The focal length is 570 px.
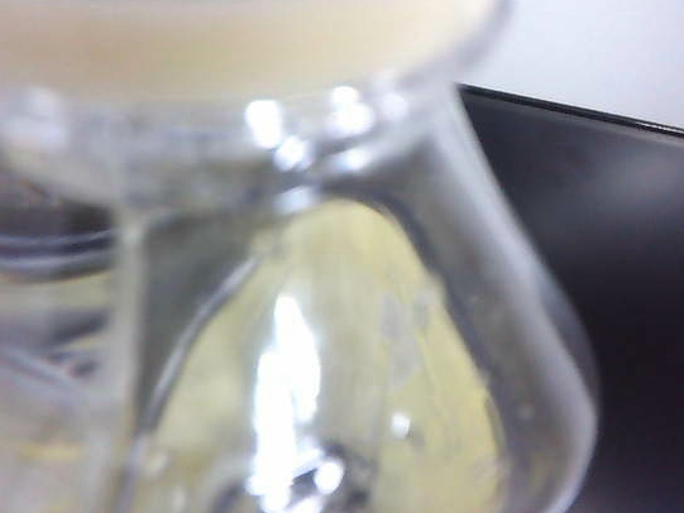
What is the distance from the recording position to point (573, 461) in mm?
172

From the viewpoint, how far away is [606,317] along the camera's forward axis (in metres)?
0.18

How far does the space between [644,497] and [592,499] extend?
16 mm

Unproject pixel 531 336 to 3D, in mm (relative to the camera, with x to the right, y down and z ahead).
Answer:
(60, 25, 182)

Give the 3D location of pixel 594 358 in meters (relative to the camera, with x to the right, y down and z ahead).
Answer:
(0.079, 0.032, 0.181)

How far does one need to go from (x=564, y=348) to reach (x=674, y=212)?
0.06 meters

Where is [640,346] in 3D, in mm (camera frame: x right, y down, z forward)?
(93, 28, 181)

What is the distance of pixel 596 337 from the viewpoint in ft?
0.60

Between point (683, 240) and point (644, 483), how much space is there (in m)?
0.08

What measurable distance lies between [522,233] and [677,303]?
0.05m

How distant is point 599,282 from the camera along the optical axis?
184 mm

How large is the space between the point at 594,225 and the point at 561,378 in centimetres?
5.0

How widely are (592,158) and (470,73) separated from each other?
0.05 meters

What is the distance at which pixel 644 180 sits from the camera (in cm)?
18.6

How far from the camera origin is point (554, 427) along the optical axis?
17.4cm

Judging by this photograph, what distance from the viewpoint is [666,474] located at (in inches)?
6.98

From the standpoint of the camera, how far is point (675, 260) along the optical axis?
18.3 centimetres

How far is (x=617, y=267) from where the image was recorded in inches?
7.27
